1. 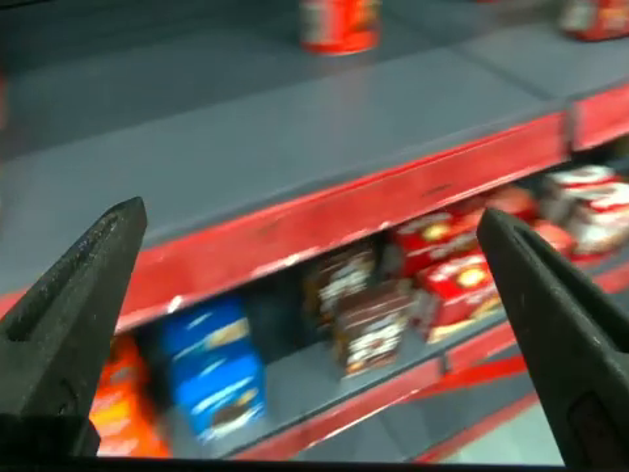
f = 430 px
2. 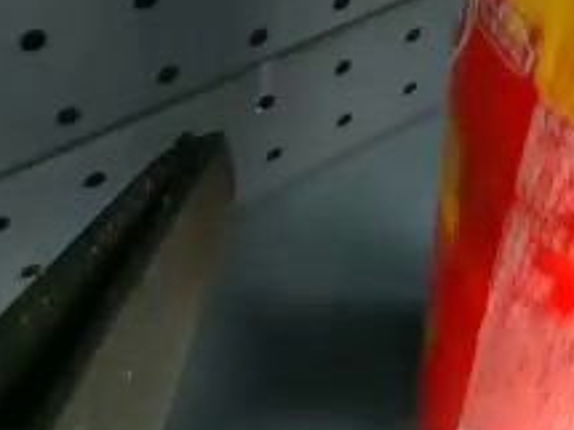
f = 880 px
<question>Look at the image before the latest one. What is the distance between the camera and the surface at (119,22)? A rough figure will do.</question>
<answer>Around 48cm.</answer>
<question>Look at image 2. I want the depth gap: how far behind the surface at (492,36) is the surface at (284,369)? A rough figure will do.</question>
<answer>Depth difference is 14cm.</answer>
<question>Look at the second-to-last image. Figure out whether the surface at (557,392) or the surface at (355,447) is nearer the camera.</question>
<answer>The surface at (557,392) is nearer the lens.</answer>
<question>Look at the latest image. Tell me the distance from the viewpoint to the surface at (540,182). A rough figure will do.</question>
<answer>11cm or so.</answer>
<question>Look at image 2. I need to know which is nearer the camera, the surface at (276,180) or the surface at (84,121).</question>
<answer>The nearer one is the surface at (84,121).</answer>
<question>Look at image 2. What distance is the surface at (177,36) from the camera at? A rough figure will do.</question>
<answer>Depth: 21cm.</answer>
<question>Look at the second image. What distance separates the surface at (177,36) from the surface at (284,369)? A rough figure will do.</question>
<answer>Looks like 9cm.</answer>
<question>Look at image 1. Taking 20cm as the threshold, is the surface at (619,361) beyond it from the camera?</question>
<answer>No</answer>
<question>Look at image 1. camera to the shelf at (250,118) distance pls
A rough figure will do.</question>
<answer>Maybe 35cm.</answer>
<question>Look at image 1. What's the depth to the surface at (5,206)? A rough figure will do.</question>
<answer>The surface at (5,206) sits about 27cm away.</answer>
